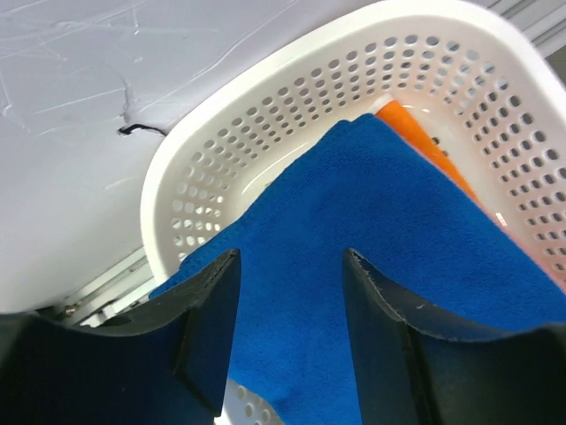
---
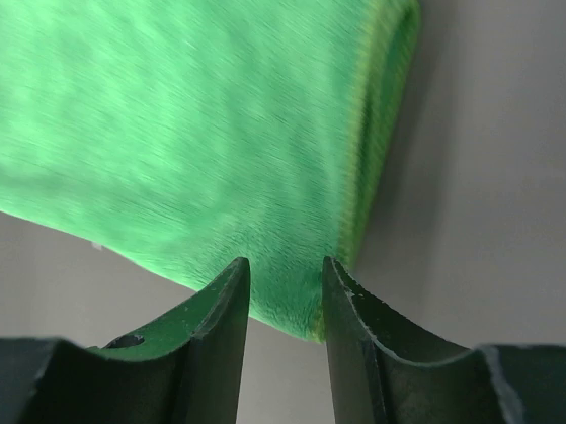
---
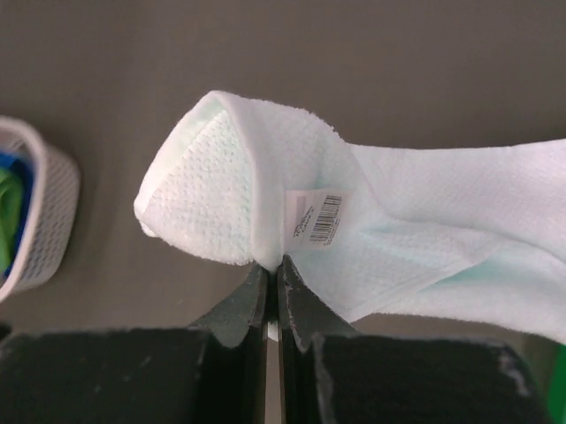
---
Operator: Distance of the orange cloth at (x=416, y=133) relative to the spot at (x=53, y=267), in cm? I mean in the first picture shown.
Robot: 32.0
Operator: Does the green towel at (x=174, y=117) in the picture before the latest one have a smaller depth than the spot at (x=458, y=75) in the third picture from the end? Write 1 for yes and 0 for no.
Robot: 1
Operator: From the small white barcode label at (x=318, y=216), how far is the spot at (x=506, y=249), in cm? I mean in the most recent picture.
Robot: 22.1
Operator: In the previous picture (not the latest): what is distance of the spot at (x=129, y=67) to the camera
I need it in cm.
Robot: 17.4
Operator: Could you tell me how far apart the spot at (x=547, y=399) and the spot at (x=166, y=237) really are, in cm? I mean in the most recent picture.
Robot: 40.5
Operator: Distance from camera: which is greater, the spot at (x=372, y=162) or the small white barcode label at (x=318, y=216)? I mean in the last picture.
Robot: spot at (x=372, y=162)
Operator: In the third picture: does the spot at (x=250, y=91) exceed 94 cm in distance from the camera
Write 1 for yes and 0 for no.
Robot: 0
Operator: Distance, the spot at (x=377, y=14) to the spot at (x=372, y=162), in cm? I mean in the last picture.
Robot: 21.7
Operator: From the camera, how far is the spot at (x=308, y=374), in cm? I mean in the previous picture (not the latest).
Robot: 18.4
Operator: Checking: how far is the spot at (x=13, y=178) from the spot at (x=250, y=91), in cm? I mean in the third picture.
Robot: 29.8
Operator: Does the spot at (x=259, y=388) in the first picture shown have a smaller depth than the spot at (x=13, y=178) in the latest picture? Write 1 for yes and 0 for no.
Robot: 1
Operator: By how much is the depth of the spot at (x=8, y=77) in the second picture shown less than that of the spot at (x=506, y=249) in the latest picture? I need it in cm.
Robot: 8.7
